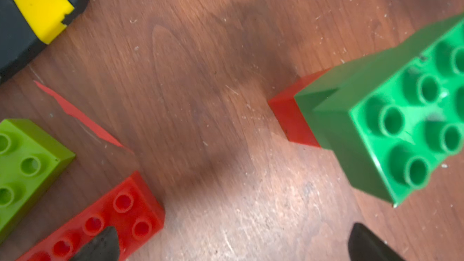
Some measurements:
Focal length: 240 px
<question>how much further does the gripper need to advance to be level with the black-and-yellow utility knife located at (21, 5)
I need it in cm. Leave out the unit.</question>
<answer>6.3</answer>
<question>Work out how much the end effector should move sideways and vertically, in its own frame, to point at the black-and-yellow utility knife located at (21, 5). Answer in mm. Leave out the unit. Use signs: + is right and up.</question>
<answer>[-109, 74]</answer>
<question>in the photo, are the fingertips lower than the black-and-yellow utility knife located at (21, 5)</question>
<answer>yes</answer>
